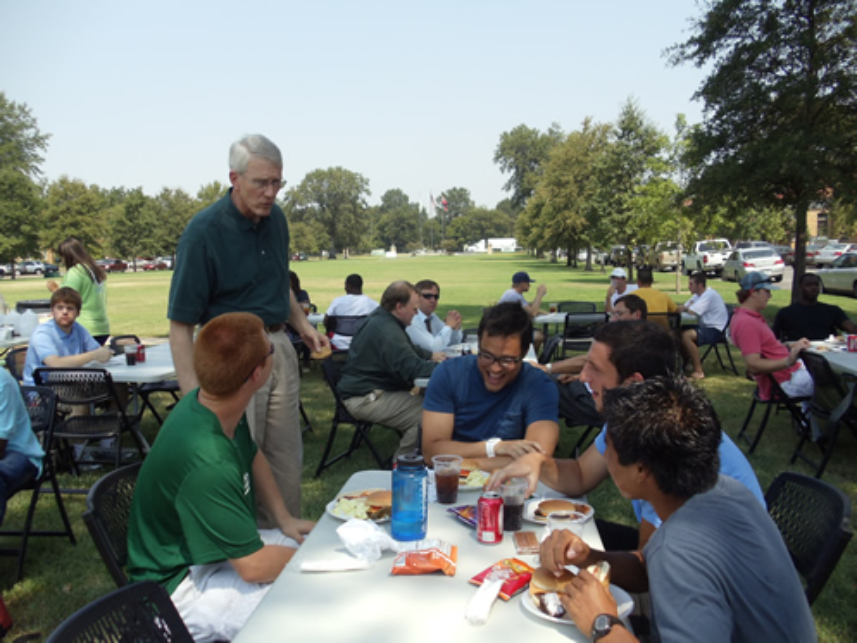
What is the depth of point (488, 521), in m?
2.113
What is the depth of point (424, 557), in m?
1.944
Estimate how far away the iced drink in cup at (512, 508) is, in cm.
220.9
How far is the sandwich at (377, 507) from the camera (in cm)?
238.3
